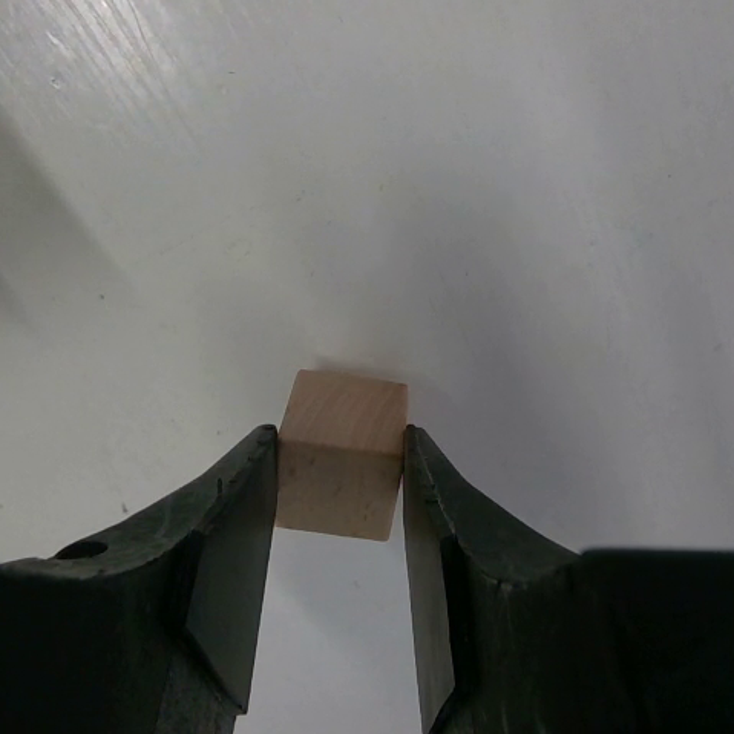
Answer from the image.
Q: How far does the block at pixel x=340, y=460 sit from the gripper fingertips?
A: Around 0.005 m, I'd say.
